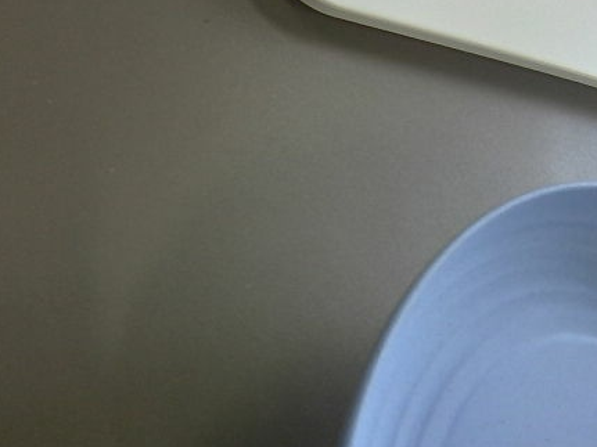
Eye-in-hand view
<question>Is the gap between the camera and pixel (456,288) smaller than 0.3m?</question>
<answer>Yep.</answer>
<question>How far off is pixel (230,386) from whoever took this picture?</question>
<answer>About 20.6cm from the camera.</answer>
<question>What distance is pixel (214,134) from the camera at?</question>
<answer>Roughly 22.6cm.</answer>
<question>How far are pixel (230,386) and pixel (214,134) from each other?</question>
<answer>That's roughly 8.7cm.</answer>
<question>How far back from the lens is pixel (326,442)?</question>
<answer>Its depth is about 21.5cm.</answer>
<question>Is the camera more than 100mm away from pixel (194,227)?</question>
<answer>Yep.</answer>
